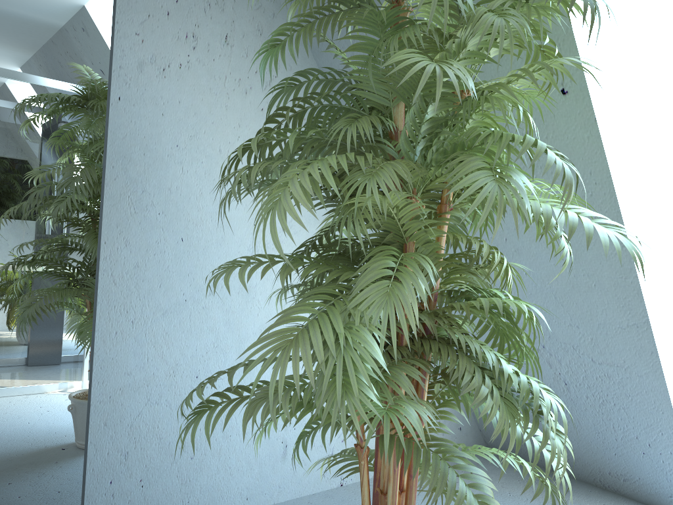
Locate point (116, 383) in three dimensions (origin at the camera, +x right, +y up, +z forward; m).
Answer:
(-0.76, -0.45, 2.01)

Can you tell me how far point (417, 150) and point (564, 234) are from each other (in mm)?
361

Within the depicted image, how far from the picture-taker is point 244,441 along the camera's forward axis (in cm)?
234

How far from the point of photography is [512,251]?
2.35m

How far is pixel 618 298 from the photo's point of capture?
2.12m

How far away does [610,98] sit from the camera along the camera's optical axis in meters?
1.84

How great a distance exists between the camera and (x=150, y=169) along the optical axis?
2.05 m

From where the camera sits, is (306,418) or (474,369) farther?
(306,418)

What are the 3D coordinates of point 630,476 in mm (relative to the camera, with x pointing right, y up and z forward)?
(1339, -1019, 2653)

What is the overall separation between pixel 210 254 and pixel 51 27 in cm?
91

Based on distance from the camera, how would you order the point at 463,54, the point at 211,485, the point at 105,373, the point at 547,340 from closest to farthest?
the point at 463,54
the point at 105,373
the point at 211,485
the point at 547,340

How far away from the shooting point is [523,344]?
1345 mm

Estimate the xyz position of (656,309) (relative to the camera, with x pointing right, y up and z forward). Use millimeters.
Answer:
(1163, -207, 2119)

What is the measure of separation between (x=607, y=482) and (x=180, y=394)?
2.06m

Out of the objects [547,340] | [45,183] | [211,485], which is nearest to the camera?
[45,183]

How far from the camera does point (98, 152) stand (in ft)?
6.42

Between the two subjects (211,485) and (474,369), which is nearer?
(474,369)

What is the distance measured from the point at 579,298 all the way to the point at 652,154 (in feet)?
1.92

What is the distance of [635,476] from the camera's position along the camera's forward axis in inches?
104

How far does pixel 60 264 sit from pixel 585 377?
2.10 meters

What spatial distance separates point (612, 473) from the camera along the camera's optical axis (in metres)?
2.73

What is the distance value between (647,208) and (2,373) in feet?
7.22

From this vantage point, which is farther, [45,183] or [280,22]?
[280,22]
